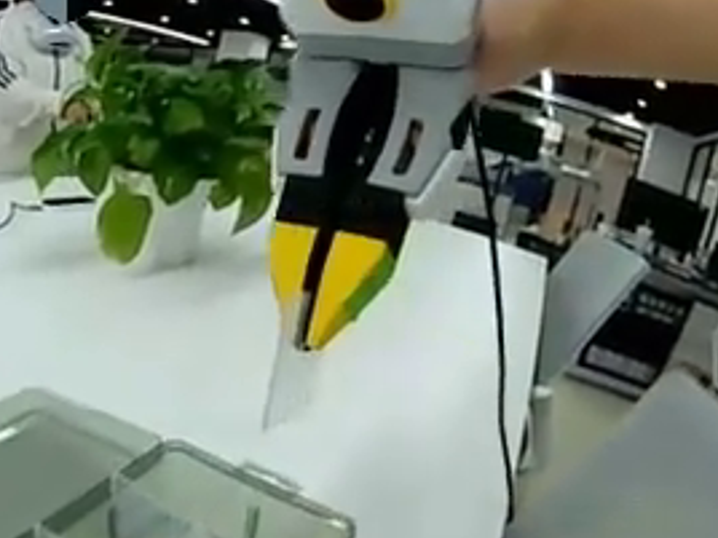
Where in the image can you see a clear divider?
(293,376)

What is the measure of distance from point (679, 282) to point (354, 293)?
3.00 metres

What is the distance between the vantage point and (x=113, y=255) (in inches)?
26.03

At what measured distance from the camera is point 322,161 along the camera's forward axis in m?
0.23

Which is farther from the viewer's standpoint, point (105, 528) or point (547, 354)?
point (547, 354)

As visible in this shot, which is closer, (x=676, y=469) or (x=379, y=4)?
(x=379, y=4)

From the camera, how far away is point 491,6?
25.6cm

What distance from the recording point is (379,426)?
0.46 m

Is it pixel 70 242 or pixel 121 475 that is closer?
pixel 121 475

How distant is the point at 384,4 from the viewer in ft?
0.65

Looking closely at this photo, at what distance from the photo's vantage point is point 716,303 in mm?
2575

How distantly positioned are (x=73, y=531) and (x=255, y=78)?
0.63 meters

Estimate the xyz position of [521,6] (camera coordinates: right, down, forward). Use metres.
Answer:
(0.084, -0.137, 0.261)

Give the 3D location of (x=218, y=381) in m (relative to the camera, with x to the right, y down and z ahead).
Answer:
(-0.121, 0.095, 0.468)

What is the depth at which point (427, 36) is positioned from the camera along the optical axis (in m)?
0.21

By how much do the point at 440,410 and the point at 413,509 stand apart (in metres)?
0.17

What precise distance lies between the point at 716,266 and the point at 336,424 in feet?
11.14

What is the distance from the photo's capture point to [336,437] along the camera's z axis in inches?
16.83
